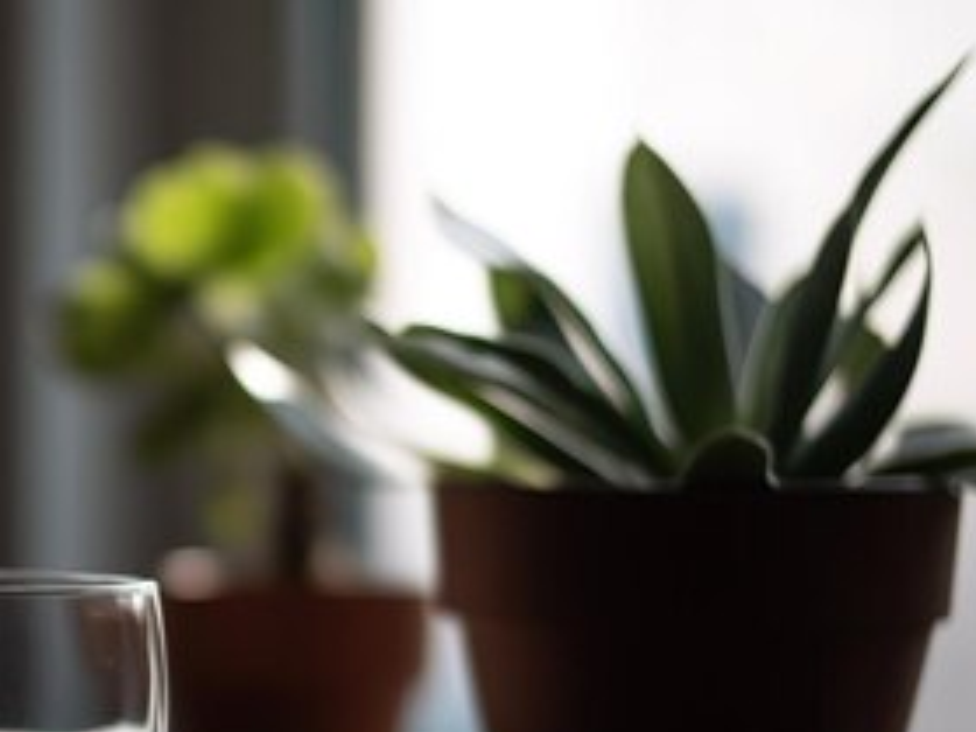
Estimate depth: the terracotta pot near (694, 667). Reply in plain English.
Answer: The camera is 1188 mm from the terracotta pot near (694, 667).
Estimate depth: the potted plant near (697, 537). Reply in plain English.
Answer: The camera is 1175 mm from the potted plant near (697, 537).
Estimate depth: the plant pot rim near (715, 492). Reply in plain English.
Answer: The camera is 1171 mm from the plant pot rim near (715, 492).
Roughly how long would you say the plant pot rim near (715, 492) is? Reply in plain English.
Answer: About 167 mm, I think.
